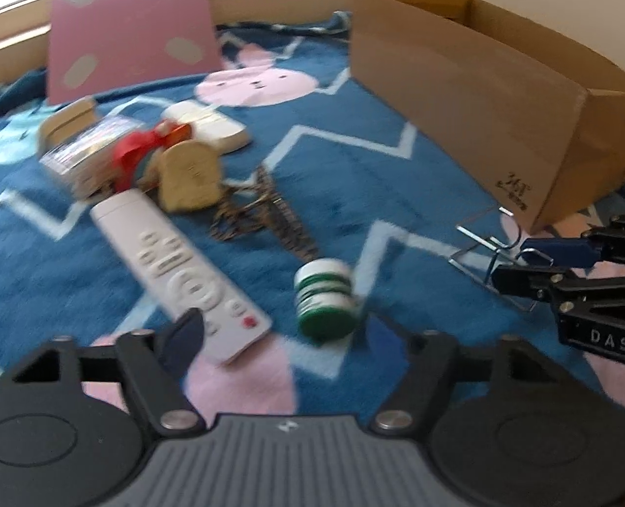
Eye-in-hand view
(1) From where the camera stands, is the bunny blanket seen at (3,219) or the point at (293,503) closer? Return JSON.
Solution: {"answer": "point at (293,503)"}
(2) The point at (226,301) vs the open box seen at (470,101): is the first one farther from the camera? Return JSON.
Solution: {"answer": false}
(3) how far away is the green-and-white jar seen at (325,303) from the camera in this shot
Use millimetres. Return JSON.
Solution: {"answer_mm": 177}
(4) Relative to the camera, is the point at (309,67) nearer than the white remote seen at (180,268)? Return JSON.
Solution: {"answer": false}
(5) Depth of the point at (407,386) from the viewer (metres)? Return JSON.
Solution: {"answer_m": 0.075}
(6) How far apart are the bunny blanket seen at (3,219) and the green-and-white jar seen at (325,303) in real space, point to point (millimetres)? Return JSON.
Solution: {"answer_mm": 278}
